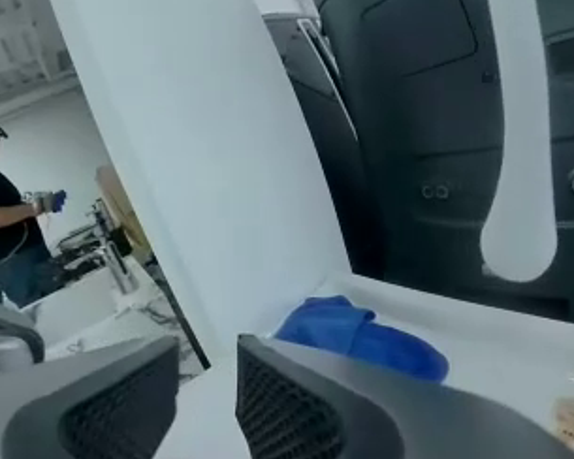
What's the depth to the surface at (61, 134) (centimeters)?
247.9 cm
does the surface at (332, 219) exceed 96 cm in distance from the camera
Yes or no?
no
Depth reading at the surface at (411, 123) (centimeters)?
45.0 cm
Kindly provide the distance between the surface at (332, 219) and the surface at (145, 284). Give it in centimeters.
47.5 cm
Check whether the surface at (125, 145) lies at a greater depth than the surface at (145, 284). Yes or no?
no
